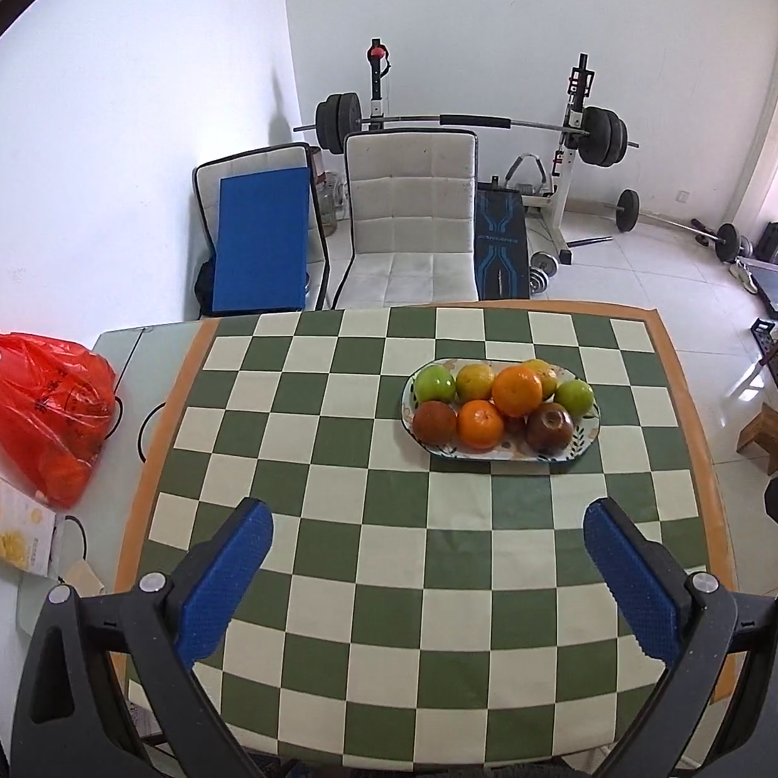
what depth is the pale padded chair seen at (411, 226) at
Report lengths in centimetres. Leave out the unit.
114.5
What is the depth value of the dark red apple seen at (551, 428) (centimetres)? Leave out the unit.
45.0
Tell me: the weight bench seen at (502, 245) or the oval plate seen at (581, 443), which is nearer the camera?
oval plate
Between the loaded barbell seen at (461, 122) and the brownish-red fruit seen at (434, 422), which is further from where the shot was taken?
loaded barbell
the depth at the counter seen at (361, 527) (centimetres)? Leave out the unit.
44.0
